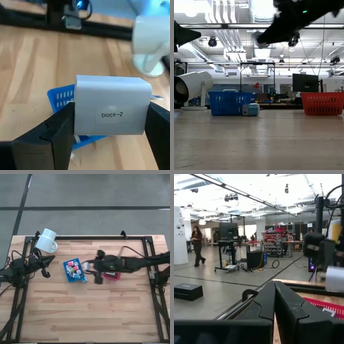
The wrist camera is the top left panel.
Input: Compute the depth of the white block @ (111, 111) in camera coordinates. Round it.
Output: 9 cm
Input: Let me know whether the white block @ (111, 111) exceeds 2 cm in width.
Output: Yes
